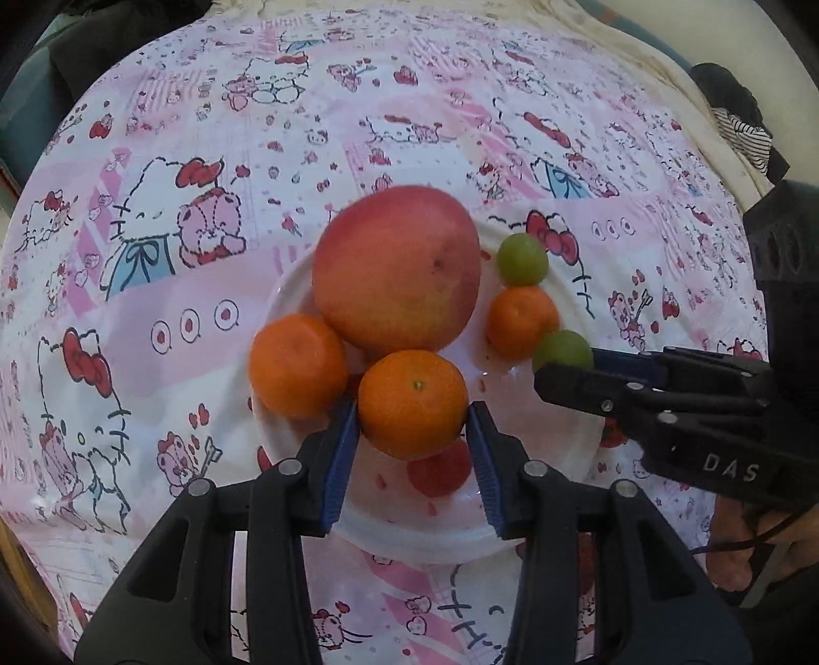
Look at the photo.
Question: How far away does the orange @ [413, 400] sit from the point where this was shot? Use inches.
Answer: 4.1 inches or so.

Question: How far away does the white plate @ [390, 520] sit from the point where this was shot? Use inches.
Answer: 5.2 inches or so.

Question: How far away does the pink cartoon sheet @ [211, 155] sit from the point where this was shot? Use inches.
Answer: 7.0 inches or so.

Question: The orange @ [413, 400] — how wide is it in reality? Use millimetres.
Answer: I'd estimate 40 millimetres.

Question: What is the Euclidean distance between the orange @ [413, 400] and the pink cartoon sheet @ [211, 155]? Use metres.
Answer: It comes to 0.232 metres.

